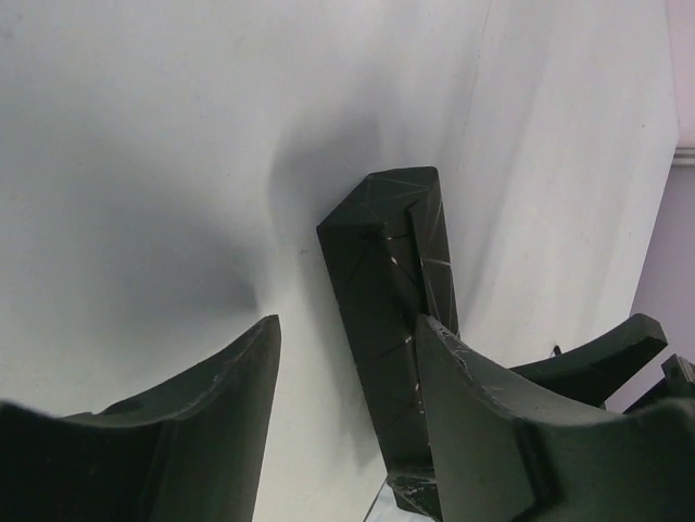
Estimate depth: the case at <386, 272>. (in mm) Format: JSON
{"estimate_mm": 145}

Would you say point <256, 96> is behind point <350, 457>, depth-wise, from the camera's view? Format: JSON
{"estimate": false}

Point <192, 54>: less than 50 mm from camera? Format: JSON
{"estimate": false}

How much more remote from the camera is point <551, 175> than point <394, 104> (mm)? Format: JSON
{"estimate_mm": 149}

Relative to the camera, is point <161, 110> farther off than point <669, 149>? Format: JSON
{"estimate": false}

